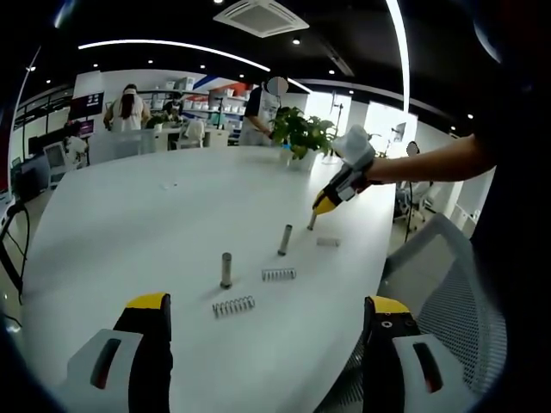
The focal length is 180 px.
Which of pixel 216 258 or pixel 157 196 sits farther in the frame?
pixel 157 196

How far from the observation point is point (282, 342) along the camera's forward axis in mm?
172

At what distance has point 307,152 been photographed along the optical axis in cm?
88.6

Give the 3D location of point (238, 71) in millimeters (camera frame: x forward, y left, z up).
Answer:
(4291, 1060, 4354)

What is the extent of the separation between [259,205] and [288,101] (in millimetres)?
6265

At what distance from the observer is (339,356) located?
0.156 m

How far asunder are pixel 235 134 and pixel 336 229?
460.6cm

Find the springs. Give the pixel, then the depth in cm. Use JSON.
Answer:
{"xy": [233, 305], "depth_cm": 20.8}

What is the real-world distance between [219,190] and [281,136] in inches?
22.03

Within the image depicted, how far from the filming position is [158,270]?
0.226 m

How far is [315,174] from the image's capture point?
3.098 feet

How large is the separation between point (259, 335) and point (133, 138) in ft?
3.837

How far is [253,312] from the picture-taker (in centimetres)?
20.5

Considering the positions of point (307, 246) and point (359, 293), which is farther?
point (307, 246)

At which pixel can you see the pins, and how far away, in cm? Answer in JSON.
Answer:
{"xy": [225, 269], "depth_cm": 21.6}

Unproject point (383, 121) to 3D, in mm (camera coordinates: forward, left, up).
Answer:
(3908, -3080, 2548)

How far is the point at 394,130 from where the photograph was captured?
2482mm

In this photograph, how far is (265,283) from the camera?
0.830 feet

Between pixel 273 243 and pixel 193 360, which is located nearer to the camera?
pixel 193 360
